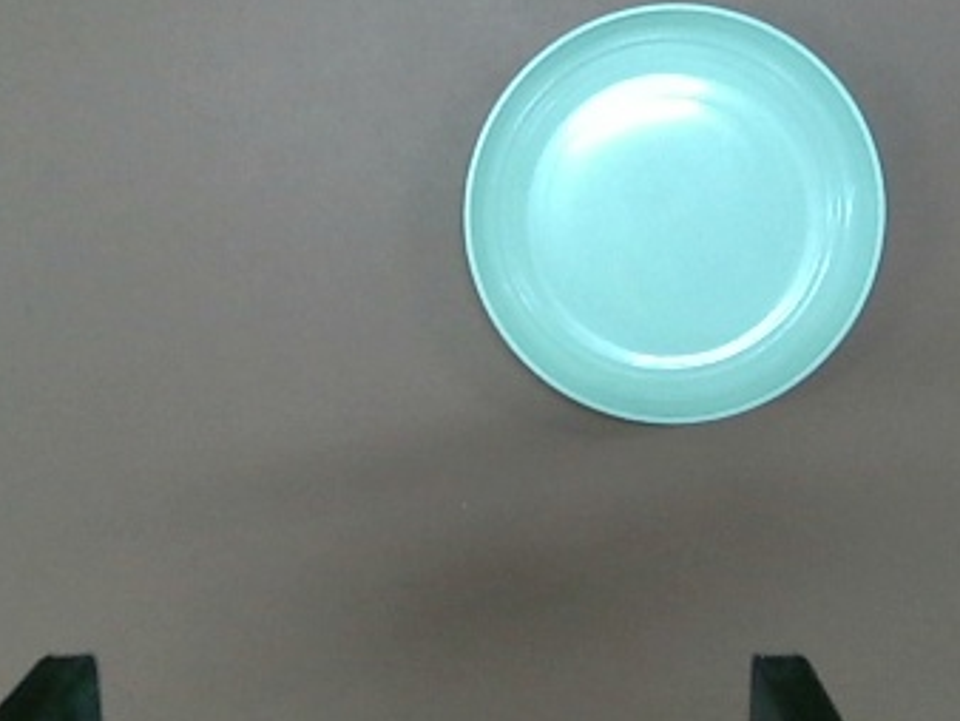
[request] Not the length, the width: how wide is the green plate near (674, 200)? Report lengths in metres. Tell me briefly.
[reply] The breadth of the green plate near (674, 200) is about 0.195 m.
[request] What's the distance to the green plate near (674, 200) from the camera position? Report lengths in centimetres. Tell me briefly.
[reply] From the viewpoint of this photo, the green plate near (674, 200) is 53.4 cm away.
